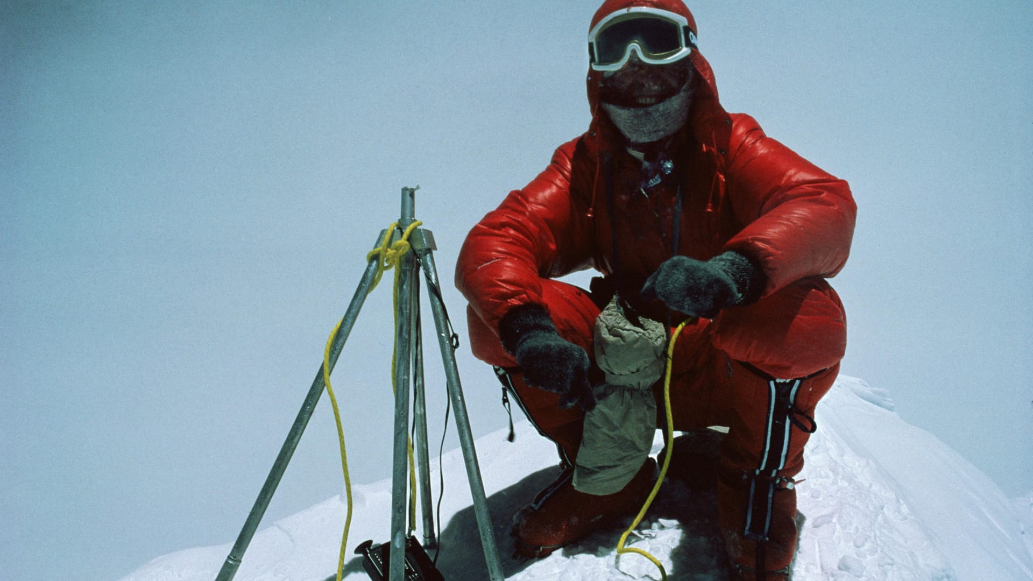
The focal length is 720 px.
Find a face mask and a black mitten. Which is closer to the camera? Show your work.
Face mask: pixel (651, 117), depth ≈ 137.5 cm
Black mitten: pixel (705, 283), depth ≈ 103.0 cm
Comparison: 103.0 < 137.5
Answer: black mitten
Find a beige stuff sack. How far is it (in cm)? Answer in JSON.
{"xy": [621, 402], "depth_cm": 129.7}
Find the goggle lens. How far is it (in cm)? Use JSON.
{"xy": [639, 33], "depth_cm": 134.4}
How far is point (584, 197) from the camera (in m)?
1.485
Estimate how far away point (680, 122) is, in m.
1.405
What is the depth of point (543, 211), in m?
1.420
